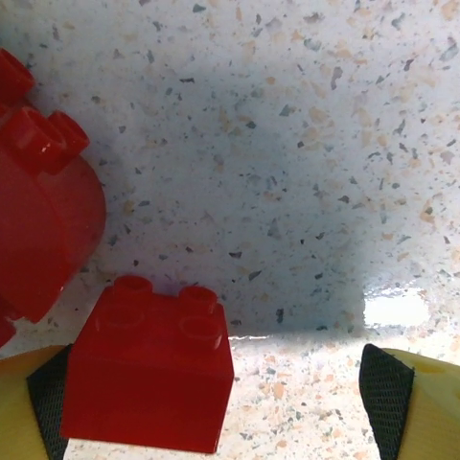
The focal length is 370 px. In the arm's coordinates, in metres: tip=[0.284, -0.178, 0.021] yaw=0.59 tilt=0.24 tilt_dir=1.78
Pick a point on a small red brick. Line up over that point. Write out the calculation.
Small red brick: pixel (149, 374)
Where the gripper would land: (221, 366)
Error right in the image ≈ -0.016 m
Error up in the image ≈ 0.013 m, after correcting for the viewing angle (in raw pixels, the point is below the landing spot)
Image right, in the arm's axes = (cos(yaw), sin(yaw)) = (cos(0.59), sin(0.59)) = (0.831, 0.556)
Image up, in the arm's axes = (-sin(yaw), cos(yaw)) = (-0.556, 0.831)
Move = error right × image right + error up × image up = -0.016 × (0.831, 0.556) + 0.013 × (-0.556, 0.831) = (-0.021, 0.002) m
Goal = tip + move = (0.284, -0.178) + (-0.021, 0.002) = (0.263, -0.176) m
Distance to move = √((-0.021)² + 0.002²) = 0.021 m
Lined up to begin with (within 0.02 m)? 0.021 ≥ 0.02, so no
